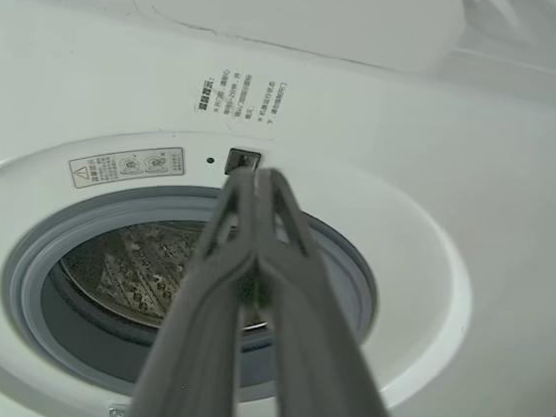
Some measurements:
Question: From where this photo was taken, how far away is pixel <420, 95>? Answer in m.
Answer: Roughly 0.29 m.

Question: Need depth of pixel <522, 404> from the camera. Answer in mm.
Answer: Pixel <522, 404> sits about 595 mm away.

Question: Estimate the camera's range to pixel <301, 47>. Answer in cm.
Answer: The camera is 26 cm from pixel <301, 47>.

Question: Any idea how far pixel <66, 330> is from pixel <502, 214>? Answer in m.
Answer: Roughly 0.43 m in a straight line.

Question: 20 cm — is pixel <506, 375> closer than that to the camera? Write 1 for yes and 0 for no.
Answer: 0

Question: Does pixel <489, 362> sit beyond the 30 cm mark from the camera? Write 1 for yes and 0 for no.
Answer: 1

